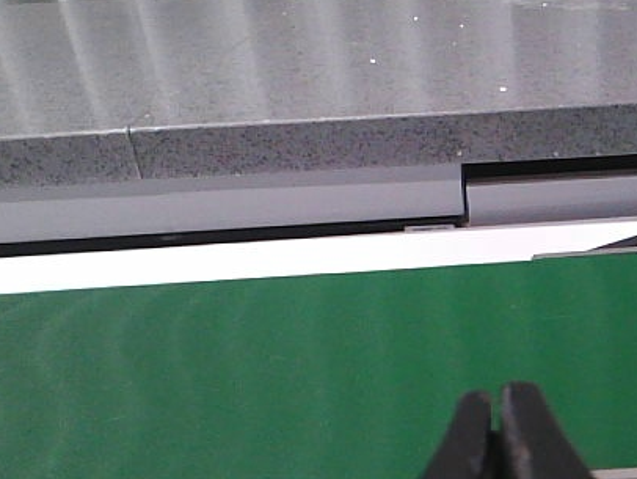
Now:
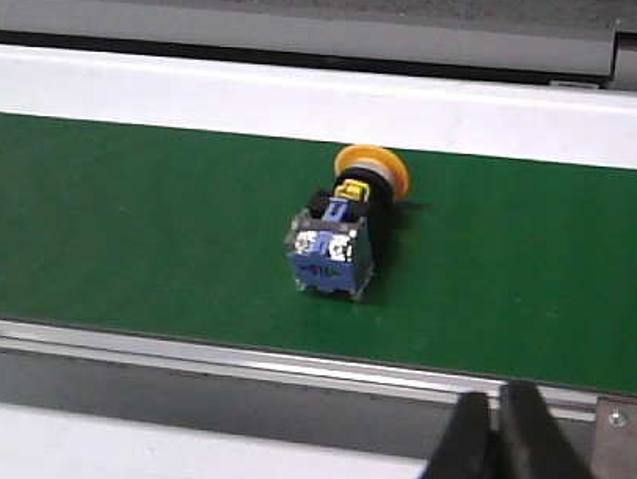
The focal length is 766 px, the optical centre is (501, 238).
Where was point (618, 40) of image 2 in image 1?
[466, 176]
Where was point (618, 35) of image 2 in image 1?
[464, 170]
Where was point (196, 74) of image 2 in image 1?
[11, 271]
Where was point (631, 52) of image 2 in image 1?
[481, 187]
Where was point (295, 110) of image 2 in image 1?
hidden
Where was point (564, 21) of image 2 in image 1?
[406, 160]
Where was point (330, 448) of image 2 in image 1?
out of view
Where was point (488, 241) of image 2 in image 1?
[327, 352]
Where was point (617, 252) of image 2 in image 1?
[474, 341]
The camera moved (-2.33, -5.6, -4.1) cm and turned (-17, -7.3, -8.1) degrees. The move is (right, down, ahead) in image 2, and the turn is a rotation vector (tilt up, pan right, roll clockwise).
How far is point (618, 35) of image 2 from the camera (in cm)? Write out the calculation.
In image 1: (464, 170)
Lens distortion: small
Corrected for the turn = (464, 170) rotated by (17, 7.3, 8.1) degrees = (591, -71)
Disparity in y = -71 - 35 = -106 px
Pixels from centre = -71 - 238 = -309 px
Depth = (focal length * move down - pixels from centre * move ahead) / disparity = (766 * (-5.6) - (-309) * (-4.1)) / (-106) = (-4289.6 - 1266.9) / (-106) = -5556.5 / (-106) = 52.4 cm
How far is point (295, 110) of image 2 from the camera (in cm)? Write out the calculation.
In image 1: hidden, so can't triangulate
Depth by eye: about 54.0 cm
